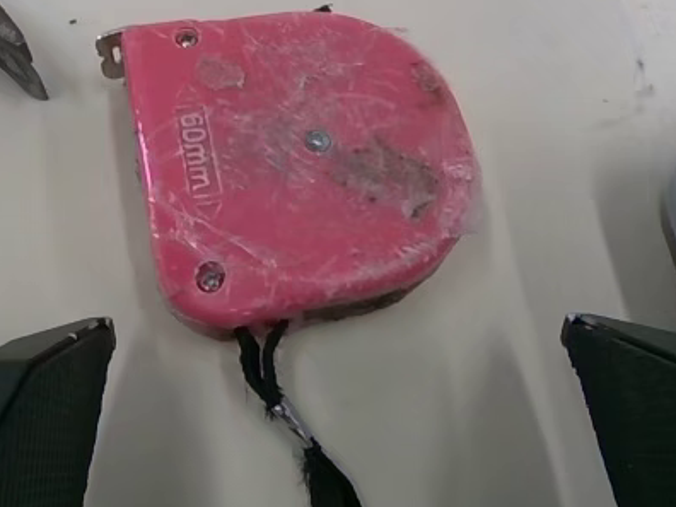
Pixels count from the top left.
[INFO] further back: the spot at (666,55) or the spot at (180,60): spot at (666,55)
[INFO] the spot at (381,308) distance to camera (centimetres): 12
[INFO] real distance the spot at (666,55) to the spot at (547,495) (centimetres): 10
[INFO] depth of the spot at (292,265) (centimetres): 10
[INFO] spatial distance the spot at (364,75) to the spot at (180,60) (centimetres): 3
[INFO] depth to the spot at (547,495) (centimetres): 11
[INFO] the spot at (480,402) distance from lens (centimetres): 11
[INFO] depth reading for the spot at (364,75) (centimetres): 12
